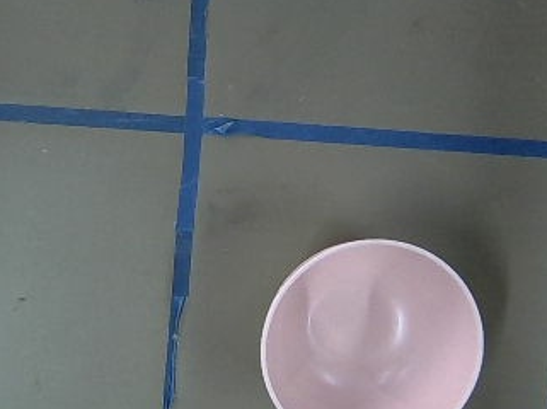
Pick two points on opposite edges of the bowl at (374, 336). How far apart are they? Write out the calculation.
Actual size ~ 11.8 cm
Edge pixels: (261, 347), (483, 347)
Size in the image = 483 - 261 = 222 px
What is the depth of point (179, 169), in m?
0.458
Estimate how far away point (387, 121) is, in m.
0.458
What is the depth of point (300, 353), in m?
0.467
